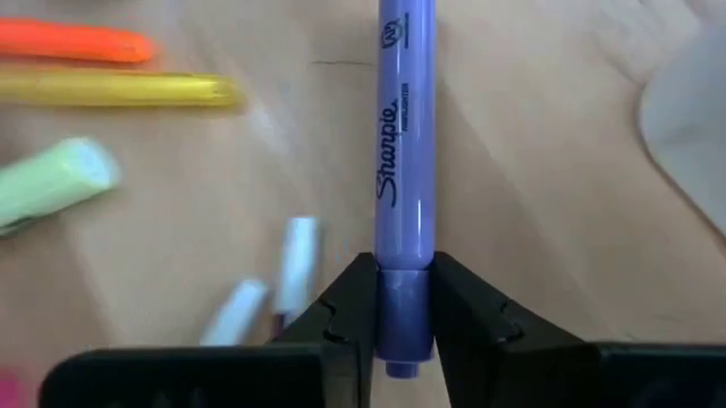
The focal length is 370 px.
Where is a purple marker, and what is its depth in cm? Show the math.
Pixel: (406, 54)
Edge pixels: (377, 188), (433, 189)
Size in pixels = sqrt((433 - 377)^2 + (189 - 188)^2) = 56 px
Real size: about 1.6 cm
Distance = focal length * real size / size in pixels = 370 * 1.6 / 56 = 10.6 cm
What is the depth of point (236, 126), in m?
0.126
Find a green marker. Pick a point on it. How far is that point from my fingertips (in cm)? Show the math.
Where the fingertips would meet: pixel (405, 267), depth: about 10.9 cm
Green marker: pixel (57, 179), depth: about 11.0 cm
Forward = object depth - fingertip depth = 11.0 - 10.9 = 0.1 cm
Right of the fingertips: about -10.5 cm
Down from the fingertips: about -2.6 cm
Straight-line distance = sqrt(forward^2 + right^2 + down^2) = sqrt(0.1^2 + (-10.5)^2 + (-2.6)^2) = 10.8 cm
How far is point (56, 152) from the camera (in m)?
0.111
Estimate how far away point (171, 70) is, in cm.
13.1
